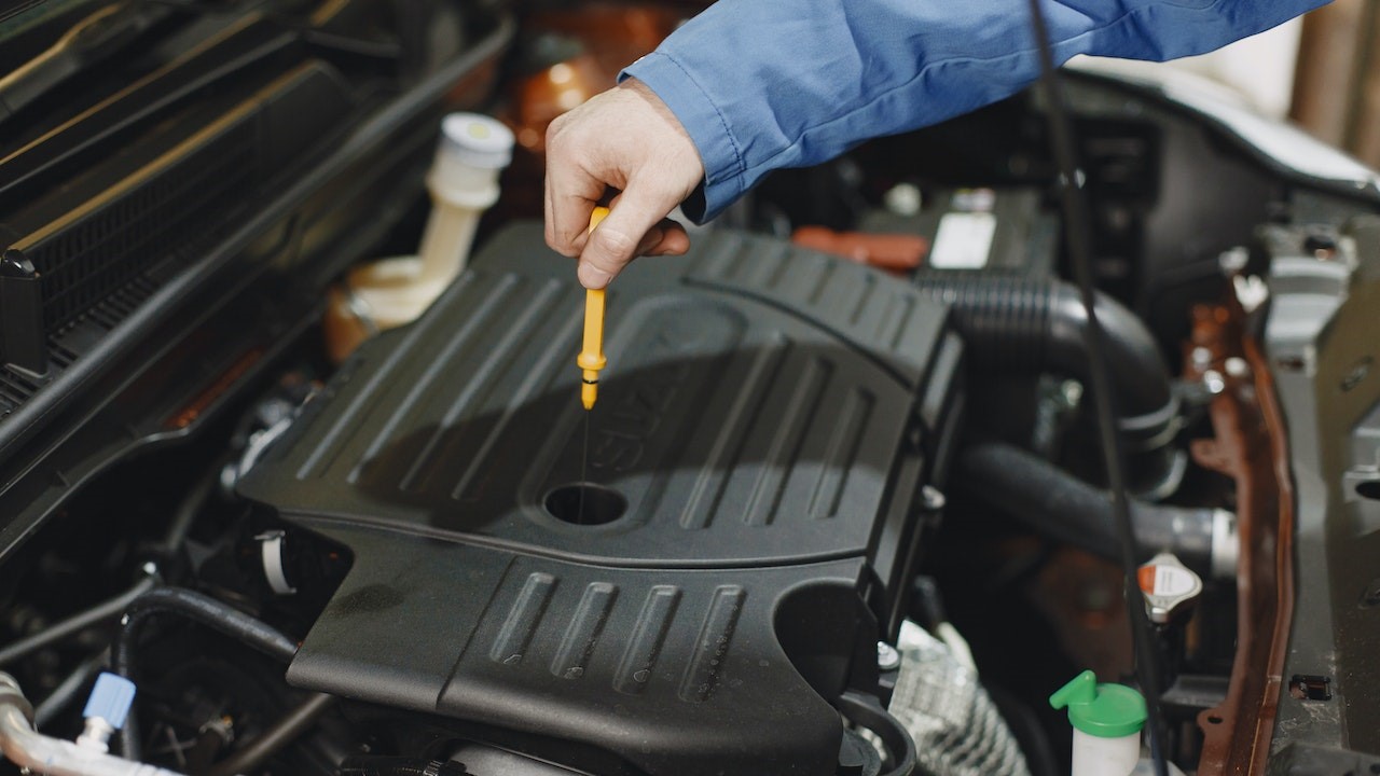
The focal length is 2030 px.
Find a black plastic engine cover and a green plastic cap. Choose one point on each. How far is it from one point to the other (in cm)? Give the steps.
Black plastic engine cover: pixel (694, 472), depth ≈ 135.2 cm
Green plastic cap: pixel (1102, 707), depth ≈ 123.4 cm
Gap in the image plane ≈ 28.3 cm
Depth gap = 135.2 - 123.4 = 11.8 cm
Distance = √(gap in the image plane² + depth gap²) = √(28.3² + 11.8²) = 30.7 cm
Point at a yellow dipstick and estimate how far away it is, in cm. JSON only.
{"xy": [592, 333], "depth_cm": 125.4}
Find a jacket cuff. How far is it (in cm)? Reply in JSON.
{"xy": [699, 133], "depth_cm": 121.8}
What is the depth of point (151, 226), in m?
1.415
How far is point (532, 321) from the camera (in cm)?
150.4
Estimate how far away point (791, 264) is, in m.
1.613
